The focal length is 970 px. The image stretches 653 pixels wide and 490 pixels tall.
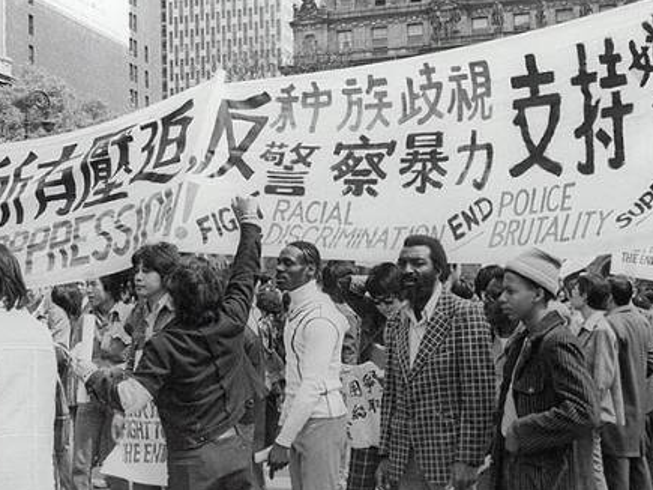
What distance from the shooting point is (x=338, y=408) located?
5.16 m

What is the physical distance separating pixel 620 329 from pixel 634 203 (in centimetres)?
305

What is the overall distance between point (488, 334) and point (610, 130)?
1.11m

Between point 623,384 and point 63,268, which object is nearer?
point 63,268

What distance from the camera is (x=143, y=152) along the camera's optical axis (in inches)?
209

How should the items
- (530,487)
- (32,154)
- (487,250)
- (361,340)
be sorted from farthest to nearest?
(361,340), (32,154), (487,250), (530,487)

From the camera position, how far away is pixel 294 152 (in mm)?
5156

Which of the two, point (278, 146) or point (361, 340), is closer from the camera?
point (278, 146)

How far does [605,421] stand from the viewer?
6.83 meters

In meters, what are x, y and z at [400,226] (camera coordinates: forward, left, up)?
(4.83, -0.36, 0.09)

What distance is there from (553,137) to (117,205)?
230 centimetres

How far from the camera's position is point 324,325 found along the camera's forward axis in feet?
16.5

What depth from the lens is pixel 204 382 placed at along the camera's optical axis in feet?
13.8

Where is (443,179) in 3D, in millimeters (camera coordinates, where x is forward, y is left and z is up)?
(4808, -577, 322)

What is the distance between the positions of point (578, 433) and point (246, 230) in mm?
1874

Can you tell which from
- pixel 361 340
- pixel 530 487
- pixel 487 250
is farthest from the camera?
pixel 361 340

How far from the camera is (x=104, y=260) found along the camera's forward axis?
5083 mm

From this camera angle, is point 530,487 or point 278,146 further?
point 278,146

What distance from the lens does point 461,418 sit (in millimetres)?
4485

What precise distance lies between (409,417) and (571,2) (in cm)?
5733

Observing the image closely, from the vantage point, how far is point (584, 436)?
3.90 m

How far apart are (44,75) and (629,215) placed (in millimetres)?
46367

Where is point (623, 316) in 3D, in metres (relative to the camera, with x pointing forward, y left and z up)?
(7.38, -2.24, -0.54)
